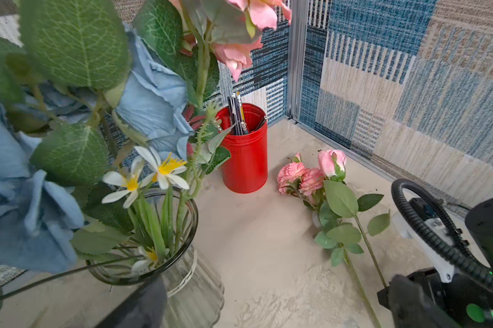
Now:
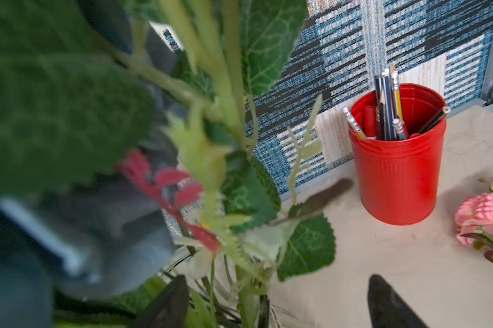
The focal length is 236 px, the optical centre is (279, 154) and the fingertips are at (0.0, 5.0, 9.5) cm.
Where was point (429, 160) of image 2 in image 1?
[260, 148]
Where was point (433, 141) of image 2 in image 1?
[261, 135]
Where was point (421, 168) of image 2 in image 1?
[256, 152]
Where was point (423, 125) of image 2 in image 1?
[256, 127]
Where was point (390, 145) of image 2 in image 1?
[239, 137]
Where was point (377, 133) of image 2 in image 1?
[232, 131]
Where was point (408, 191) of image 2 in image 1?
[251, 168]
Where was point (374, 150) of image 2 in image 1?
[231, 142]
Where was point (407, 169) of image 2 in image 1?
[249, 153]
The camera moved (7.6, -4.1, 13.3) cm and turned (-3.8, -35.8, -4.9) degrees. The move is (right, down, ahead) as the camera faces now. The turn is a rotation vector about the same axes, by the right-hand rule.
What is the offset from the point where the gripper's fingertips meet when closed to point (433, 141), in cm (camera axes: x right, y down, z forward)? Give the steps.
Same point in image 1: (261, 135)
Lens distortion: small, but non-square pixels can throw off triangulation
Depth ~ 25.4 cm
Right of the camera ~ 16.7 cm
Down from the camera ~ -1.3 cm
Offset = (right, down, depth) - fingertips = (16.7, -1.3, 25.4) - (0.0, 5.0, 9.5) = (16.7, -6.3, 15.9) cm
Is that point where the fingertips would close? no
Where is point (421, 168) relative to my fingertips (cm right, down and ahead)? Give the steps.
Same point in image 1: (256, 152)
Lens distortion: small
With the camera's turn undone = (256, 152) rotated by (3.8, 35.8, 4.9) degrees = (418, 139)
Parallax in y = 139 - 168 = -29 px
Pixels from centre = 139 - 154 = -15 px
Depth = (focal length * move down - pixels from centre * move ahead) / parallax = (236 * (-4.1) - (-15) * 13.3) / (-29) = (-967.6 - (-199.5)) / (-29) = -768.1 / (-29) = 26.5 cm
Right of the camera ~ 16.0 cm
Down from the camera ~ 1.4 cm
Offset = (right, down, depth) - fingertips = (16.0, 1.4, 26.5) - (0.0, 5.0, 9.5) = (16.0, -3.6, 17.0) cm
Is that point where the fingertips would close? no
